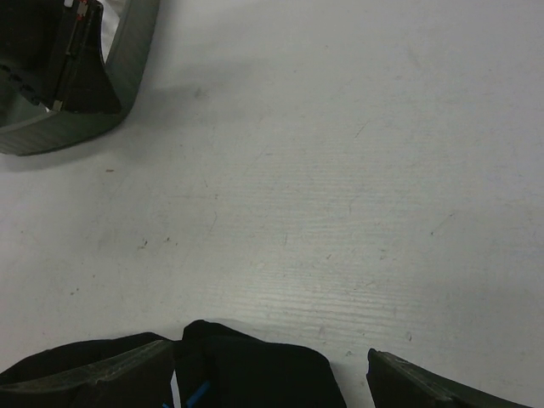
How much farther point (305,182) is than point (459,308) from the camera: 7.4 centimeters.
How much farther point (240,65) is than point (293,300) from the camera: 13.1 centimeters.
How much farther point (116,227) is than point (377,338) from the camera: 12.0 centimeters.
Looking through the camera, point (110,304) is about 28.1 centimeters away.
